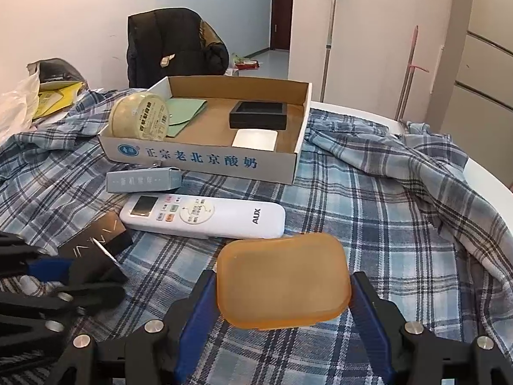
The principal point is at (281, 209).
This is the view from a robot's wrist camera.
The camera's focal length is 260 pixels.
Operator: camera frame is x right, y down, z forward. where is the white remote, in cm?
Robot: (-10.1, 0.4, 20.3)
